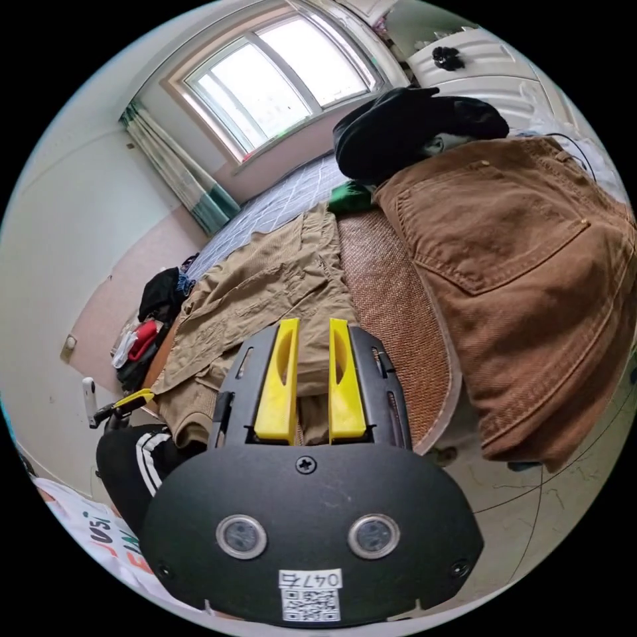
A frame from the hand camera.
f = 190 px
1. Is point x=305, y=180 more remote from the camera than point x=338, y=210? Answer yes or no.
yes
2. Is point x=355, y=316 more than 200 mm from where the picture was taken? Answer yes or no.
yes
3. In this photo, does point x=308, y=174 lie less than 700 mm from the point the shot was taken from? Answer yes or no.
no
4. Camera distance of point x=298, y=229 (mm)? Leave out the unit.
635
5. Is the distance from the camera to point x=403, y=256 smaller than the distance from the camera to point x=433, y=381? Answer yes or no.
no
